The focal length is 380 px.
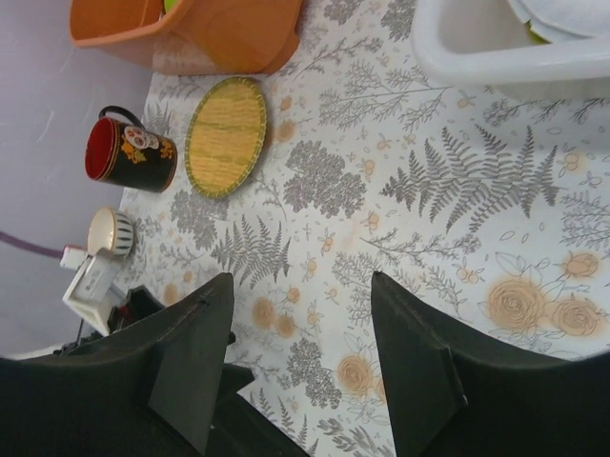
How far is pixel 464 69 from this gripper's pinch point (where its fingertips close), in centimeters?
17.2

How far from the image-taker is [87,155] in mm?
621

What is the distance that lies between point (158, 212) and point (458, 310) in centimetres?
53.4

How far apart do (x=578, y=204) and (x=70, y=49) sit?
0.797 m

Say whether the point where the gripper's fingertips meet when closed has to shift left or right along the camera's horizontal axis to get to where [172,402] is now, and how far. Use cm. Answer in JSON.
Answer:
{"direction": "left", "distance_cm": 2.8}

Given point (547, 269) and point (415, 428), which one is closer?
point (415, 428)

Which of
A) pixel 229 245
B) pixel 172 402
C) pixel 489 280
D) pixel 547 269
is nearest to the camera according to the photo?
pixel 172 402

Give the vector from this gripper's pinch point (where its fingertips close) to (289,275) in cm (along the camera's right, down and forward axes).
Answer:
(-1.8, 3.3, 31.0)

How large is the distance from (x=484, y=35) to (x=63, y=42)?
70.2 cm

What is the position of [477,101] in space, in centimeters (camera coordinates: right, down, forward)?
(15.9, -12.1, 34.1)

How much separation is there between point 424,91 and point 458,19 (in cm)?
12.2

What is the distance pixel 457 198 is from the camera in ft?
1.125

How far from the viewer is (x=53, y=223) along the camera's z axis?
2.388ft

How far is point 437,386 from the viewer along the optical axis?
7.4 cm

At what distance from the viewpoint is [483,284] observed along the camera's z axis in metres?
0.321

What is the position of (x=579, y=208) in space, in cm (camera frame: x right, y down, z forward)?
(21.0, -1.8, 28.4)

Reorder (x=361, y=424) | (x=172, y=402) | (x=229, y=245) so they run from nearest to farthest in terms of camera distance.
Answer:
(x=172, y=402)
(x=361, y=424)
(x=229, y=245)

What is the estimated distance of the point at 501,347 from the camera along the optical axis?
0.249 ft

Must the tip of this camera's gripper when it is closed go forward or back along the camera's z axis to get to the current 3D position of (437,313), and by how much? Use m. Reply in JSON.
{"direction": "back", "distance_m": 0.049}

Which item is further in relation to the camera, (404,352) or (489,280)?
(489,280)

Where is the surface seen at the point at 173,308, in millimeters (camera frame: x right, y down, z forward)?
(-36, 21, 103)

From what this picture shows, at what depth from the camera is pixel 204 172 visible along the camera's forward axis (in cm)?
57.0

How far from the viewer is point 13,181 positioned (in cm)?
66.2

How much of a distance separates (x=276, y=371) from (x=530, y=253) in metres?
0.306

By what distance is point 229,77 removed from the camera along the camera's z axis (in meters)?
0.583

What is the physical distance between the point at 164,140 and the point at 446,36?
1.718 feet

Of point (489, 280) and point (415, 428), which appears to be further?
point (489, 280)
